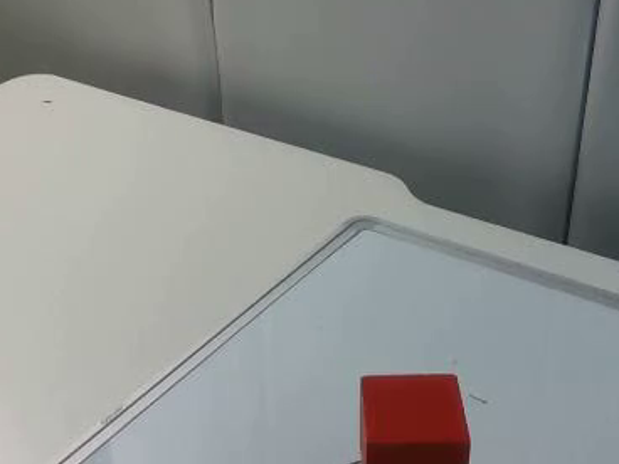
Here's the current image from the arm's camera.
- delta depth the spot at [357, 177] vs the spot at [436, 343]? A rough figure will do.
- around 22 centimetres
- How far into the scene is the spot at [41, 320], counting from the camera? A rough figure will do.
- around 76 centimetres
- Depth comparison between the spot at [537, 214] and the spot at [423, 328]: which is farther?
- the spot at [537, 214]
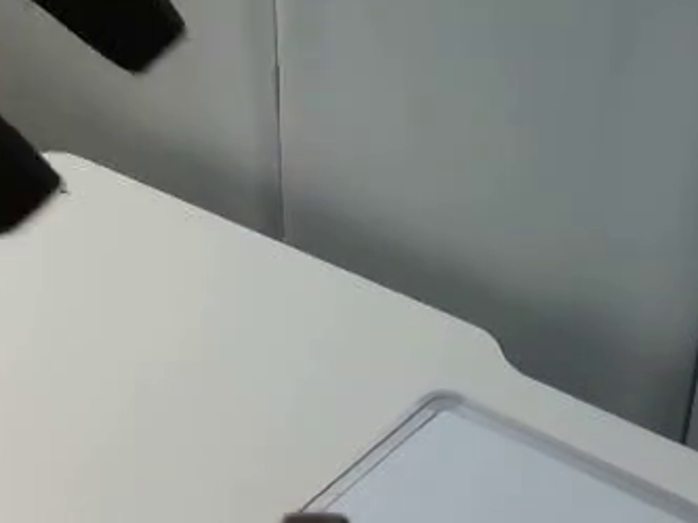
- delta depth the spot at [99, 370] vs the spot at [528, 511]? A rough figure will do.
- around 12 centimetres
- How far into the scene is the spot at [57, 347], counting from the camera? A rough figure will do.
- around 92 centimetres
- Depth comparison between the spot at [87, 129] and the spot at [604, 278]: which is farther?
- the spot at [87, 129]
